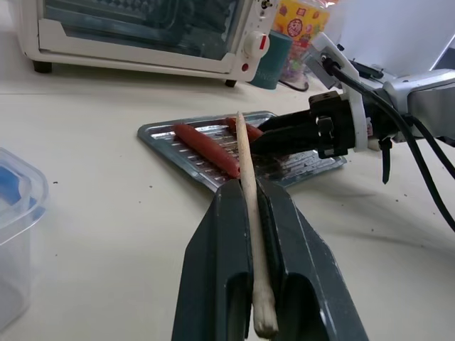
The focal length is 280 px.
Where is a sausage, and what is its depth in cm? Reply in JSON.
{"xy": [195, 138], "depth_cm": 26.3}
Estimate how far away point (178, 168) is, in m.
0.239
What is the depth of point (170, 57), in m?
0.364
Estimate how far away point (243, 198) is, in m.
0.079
